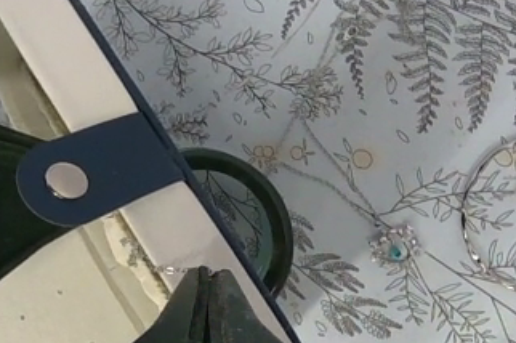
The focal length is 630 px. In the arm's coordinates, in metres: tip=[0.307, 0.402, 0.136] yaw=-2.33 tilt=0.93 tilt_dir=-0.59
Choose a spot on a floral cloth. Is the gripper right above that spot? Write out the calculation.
Floral cloth: at (348, 0)
Where the gripper would land: (279, 259)
Gap right in the picture ≈ 0.030 m
Gap up in the picture ≈ 0.110 m
Picture right, in the arm's axes = (cos(yaw), sin(yaw)) = (cos(-2.33), sin(-2.33)) = (-0.688, -0.725)
Picture up, in the arm's axes = (-sin(yaw), cos(yaw)) = (0.725, -0.688)
Move = gap right · picture right + gap up · picture up = 0.030 · (-0.688, -0.725) + 0.110 · (0.725, -0.688) = (0.059, -0.097) m
Target = tip + move = (0.307, 0.402) + (0.059, -0.097) = (0.366, 0.305) m
Length of the move = √(0.059² + (-0.097)²) = 0.114 m
Lined up (within 0.02 m)? 0.114 ≥ 0.02, so no
